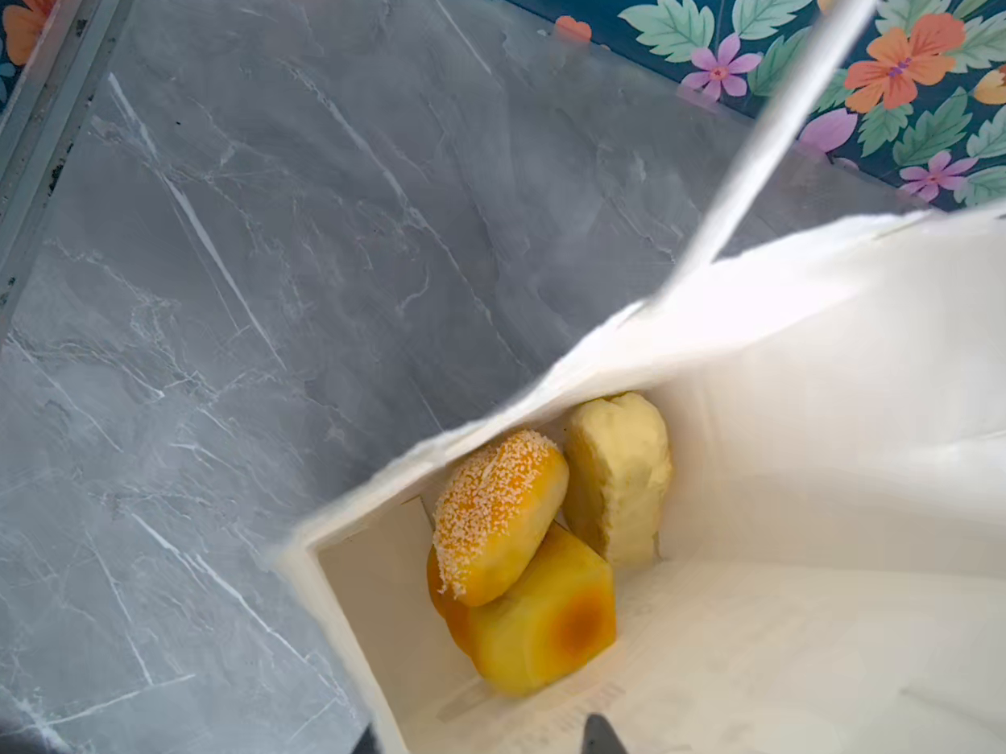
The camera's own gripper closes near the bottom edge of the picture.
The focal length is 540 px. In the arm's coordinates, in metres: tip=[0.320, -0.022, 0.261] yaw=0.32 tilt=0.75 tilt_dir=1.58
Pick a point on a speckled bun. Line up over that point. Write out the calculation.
Speckled bun: at (498, 517)
Spot straight below the gripper: (373, 631)
Offset right in the image ≈ 0.044 m
Offset up in the image ≈ 0.053 m
Image right, in the arm's axes = (cos(yaw), sin(yaw)) = (cos(0.32), sin(0.32)) = (0.949, 0.315)
Image up, in the arm's axes = (-sin(yaw), cos(yaw)) = (-0.315, 0.949)
Move = offset right × image right + offset up × image up = 0.044 × (0.949, 0.315) + 0.053 × (-0.315, 0.949) = (0.025, 0.064) m
New position = tip + move = (0.320, -0.022) + (0.025, 0.064) = (0.345, 0.042) m
Length of the move = √(0.025² + 0.064²) = 0.069 m
Lined up before the move (within 0.02 m)? 0.069 ≥ 0.02, so no
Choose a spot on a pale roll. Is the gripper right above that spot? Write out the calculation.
Pale roll: at (619, 479)
Spot straight below the gripper: (373, 631)
Offset right in the image ≈ 0.113 m
Offset up in the image ≈ 0.073 m
Image right, in the arm's axes = (cos(yaw), sin(yaw)) = (cos(0.32), sin(0.32)) = (0.949, 0.315)
Image up, in the arm's axes = (-sin(yaw), cos(yaw)) = (-0.315, 0.949)
Move = offset right × image right + offset up × image up = 0.113 × (0.949, 0.315) + 0.073 × (-0.315, 0.949) = (0.084, 0.105) m
New position = tip + move = (0.320, -0.022) + (0.084, 0.105) = (0.404, 0.083) m
Length of the move = √(0.084² + 0.105²) = 0.134 m
Lined up (within 0.02 m)? 0.134 ≥ 0.02, so no
